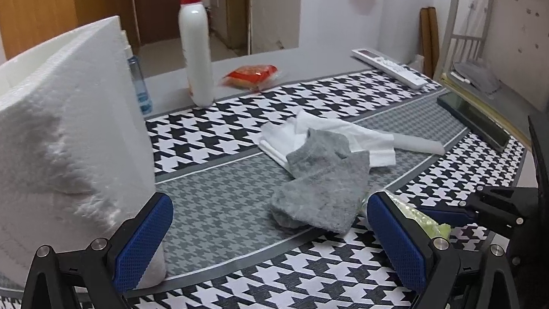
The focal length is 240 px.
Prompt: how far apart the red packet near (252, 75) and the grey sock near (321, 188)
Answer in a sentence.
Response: The direct distance between the red packet and the grey sock works out to 227mm.

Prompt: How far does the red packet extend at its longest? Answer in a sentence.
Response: The actual length of the red packet is close to 80mm.

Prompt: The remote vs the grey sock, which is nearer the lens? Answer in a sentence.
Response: Of the remote and the grey sock, the lower depth value goes to the grey sock.

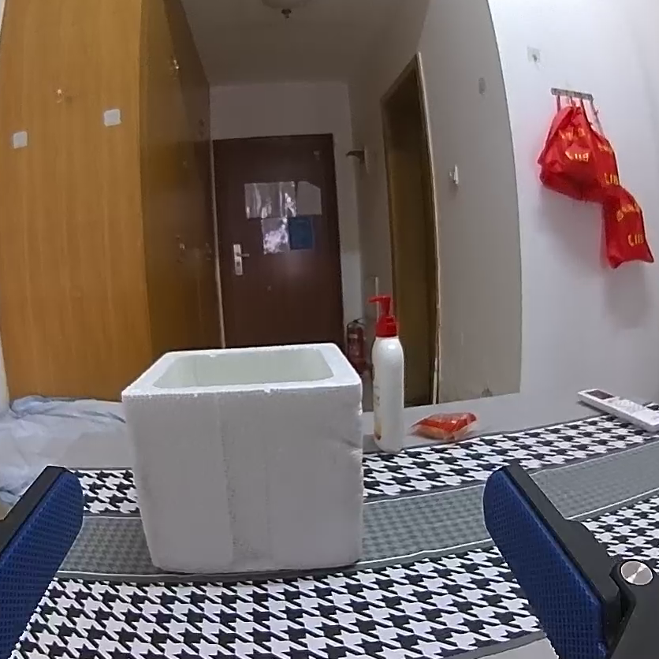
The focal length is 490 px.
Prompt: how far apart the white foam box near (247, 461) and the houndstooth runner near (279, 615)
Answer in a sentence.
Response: The direct distance between the white foam box and the houndstooth runner works out to 120mm.

